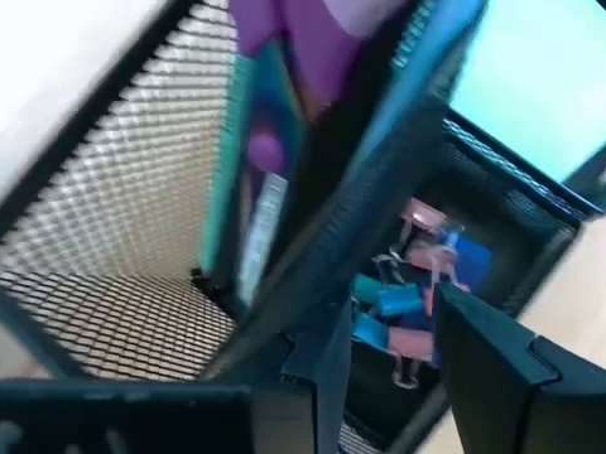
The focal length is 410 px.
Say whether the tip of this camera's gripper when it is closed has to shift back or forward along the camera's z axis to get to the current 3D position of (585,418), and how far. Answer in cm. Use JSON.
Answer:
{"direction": "back", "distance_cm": 6.6}

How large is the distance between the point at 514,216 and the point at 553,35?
0.259 feet

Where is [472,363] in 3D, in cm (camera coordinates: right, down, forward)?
(3.1, 2.5, 7.2)

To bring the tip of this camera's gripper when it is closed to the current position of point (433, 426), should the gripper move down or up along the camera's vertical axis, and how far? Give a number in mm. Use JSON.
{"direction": "down", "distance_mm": 56}

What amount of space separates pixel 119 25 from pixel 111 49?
0.044 ft

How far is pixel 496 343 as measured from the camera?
67 millimetres

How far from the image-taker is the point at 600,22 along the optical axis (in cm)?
15.9

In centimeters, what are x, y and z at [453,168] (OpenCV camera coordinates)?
(6.2, -2.4, 16.3)

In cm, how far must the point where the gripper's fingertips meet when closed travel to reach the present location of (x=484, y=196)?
8.1

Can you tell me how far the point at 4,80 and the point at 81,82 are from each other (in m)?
0.042

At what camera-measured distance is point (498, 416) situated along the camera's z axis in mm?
62

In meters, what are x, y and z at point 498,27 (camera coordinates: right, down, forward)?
(0.083, -0.085, 0.165)

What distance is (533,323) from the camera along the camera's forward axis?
15.3cm

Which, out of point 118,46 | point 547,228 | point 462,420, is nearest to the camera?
point 462,420

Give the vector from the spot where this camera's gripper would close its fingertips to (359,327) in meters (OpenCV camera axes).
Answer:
(0.001, 0.019, 0.050)

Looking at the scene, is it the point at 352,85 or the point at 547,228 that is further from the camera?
the point at 547,228

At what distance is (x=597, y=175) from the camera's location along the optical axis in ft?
0.495

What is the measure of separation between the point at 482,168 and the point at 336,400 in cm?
9.9

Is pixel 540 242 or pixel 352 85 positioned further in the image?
pixel 540 242

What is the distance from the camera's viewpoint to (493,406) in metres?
0.064

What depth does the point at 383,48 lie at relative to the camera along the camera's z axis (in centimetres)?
7.9

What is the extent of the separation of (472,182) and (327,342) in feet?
0.381

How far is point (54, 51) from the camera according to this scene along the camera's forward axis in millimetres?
220

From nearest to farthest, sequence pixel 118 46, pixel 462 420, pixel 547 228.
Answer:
pixel 462 420 < pixel 547 228 < pixel 118 46

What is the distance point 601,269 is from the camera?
0.152 meters

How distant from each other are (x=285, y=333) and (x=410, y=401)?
0.103 meters
